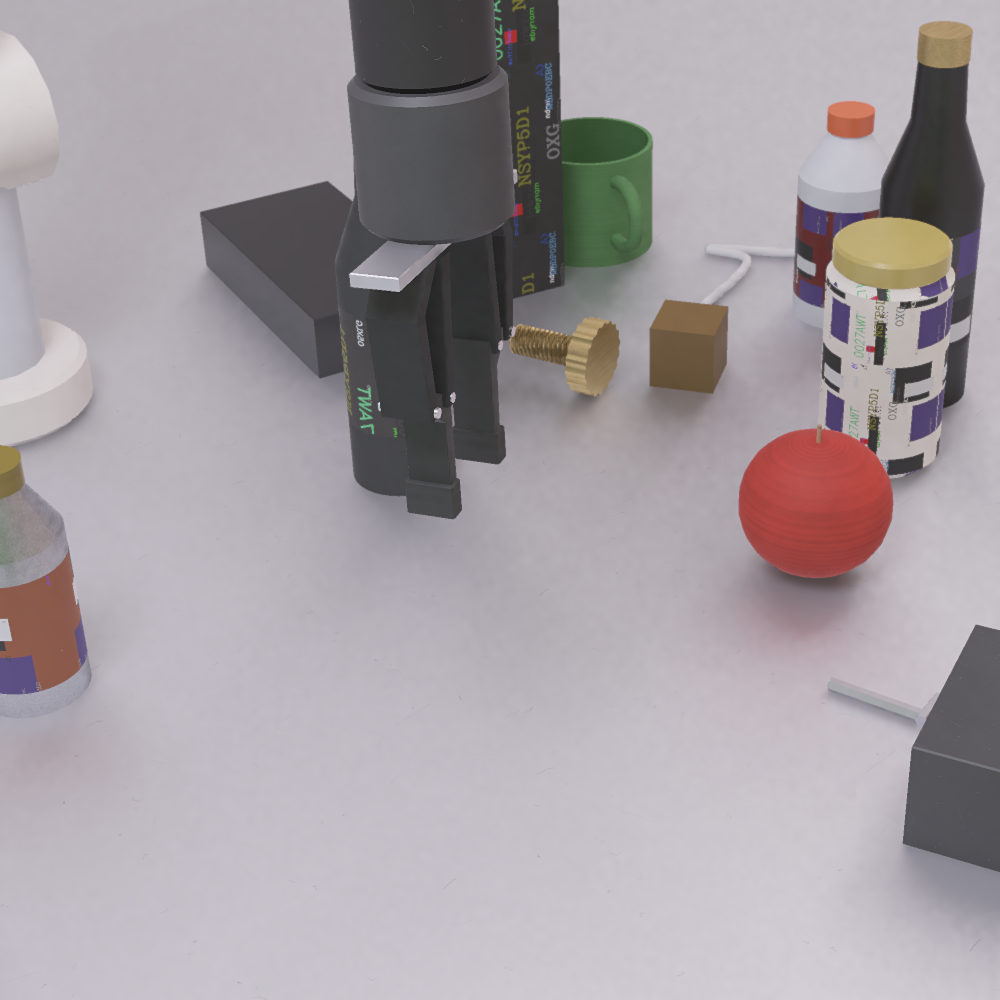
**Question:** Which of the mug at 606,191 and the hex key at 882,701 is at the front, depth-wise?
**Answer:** The hex key.

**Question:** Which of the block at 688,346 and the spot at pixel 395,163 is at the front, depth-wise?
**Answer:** The spot at pixel 395,163.

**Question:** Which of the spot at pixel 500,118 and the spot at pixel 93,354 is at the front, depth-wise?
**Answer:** The spot at pixel 500,118.

